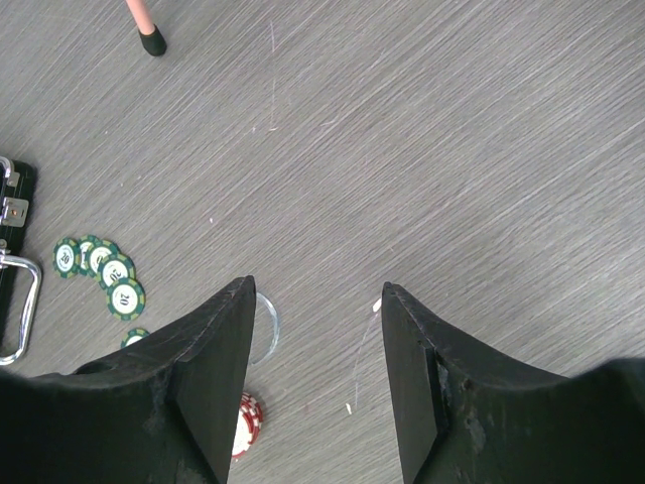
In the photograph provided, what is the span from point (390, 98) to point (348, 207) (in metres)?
0.090

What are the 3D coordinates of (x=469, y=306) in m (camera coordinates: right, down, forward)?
(0.105, 0.046, 0.310)

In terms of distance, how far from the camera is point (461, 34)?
1.053ft

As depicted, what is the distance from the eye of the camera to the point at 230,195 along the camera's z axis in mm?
378

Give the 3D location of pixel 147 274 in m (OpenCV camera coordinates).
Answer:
(-0.162, 0.030, 0.403)

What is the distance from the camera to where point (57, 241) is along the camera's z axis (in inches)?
17.40

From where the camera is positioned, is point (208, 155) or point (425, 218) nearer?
point (425, 218)

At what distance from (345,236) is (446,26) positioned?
6.90 inches

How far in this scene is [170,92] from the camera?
405 mm

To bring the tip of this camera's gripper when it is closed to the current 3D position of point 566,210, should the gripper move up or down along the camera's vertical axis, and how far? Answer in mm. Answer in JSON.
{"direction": "up", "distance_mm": 39}

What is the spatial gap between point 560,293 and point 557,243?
34mm

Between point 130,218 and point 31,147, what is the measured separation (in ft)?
0.517

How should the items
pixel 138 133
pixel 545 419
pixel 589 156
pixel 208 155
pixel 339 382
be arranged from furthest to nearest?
pixel 138 133, pixel 208 155, pixel 339 382, pixel 589 156, pixel 545 419

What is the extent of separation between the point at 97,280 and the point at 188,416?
0.386 m

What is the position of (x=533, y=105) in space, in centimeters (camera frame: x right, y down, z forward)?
(14.8, -9.5, 30.2)

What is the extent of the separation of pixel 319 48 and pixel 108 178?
239 millimetres

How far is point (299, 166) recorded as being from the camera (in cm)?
35.8

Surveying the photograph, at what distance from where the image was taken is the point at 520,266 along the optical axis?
0.984 ft

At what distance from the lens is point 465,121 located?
317 millimetres

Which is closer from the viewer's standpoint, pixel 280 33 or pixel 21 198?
pixel 280 33

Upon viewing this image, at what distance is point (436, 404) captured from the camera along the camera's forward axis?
0.076m

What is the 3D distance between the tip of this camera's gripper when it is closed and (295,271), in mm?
206

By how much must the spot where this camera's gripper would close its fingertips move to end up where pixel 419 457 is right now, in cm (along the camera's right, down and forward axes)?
(2.2, 2.7, -6.1)

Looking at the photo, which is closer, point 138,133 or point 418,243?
point 418,243

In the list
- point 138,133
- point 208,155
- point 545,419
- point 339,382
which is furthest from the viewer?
point 138,133

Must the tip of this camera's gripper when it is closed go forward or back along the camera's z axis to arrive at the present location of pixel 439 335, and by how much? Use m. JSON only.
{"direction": "back", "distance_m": 0.053}

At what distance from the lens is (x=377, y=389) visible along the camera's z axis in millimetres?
328
